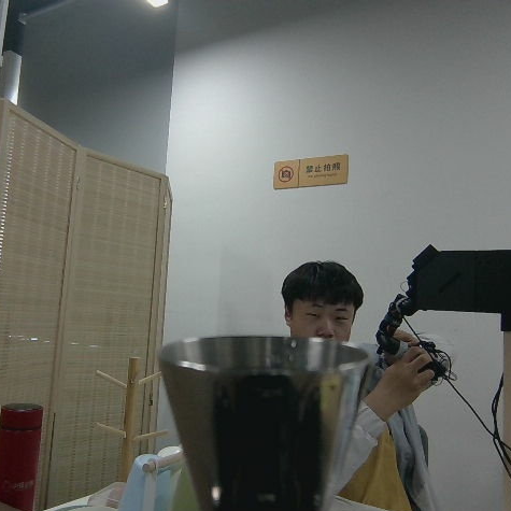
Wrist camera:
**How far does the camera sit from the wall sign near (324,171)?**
2.52 m

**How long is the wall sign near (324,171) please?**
0.38 m

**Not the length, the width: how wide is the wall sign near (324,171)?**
0.14 m

